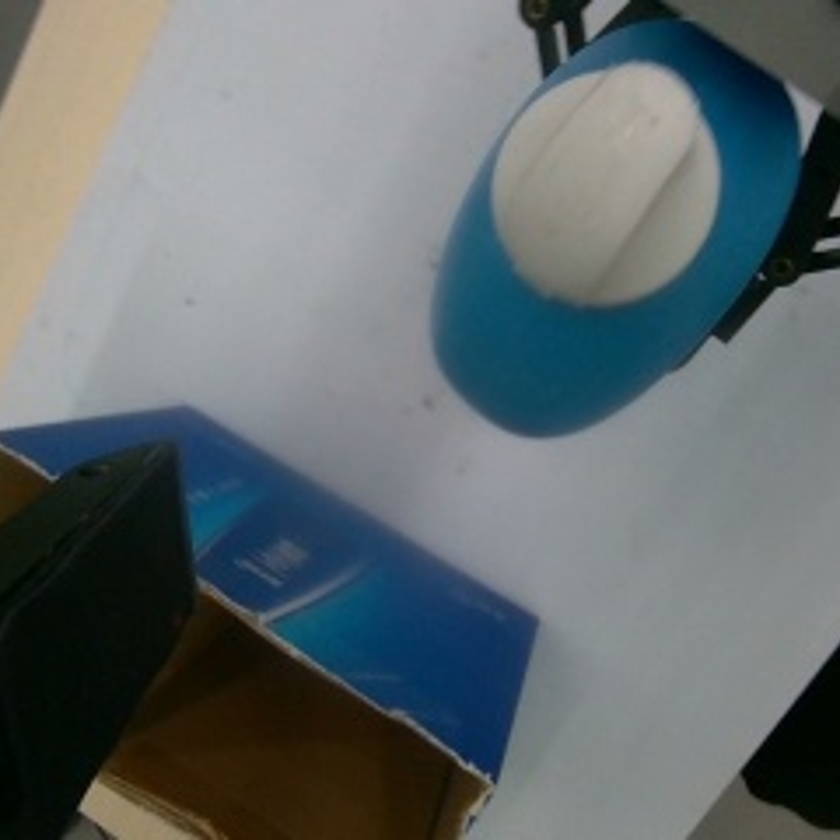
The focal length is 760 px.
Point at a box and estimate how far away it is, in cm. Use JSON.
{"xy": [320, 726], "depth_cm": 40.8}
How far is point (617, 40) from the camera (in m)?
0.14
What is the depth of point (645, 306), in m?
0.12
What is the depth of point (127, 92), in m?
0.45
